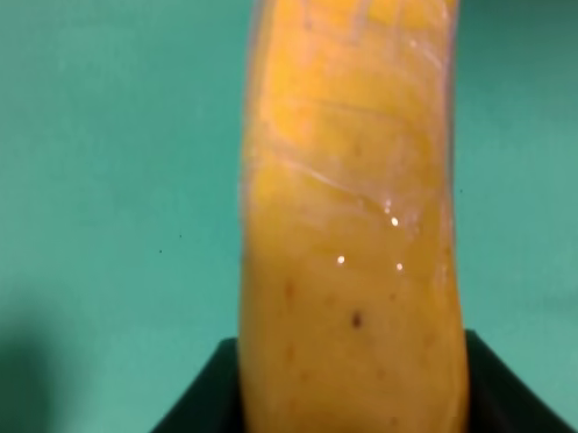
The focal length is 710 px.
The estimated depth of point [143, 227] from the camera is 31.9 centimetres.
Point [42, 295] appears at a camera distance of 32.7 centimetres.
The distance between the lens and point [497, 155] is 30.1 centimetres.
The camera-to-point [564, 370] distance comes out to 30.9 centimetres.
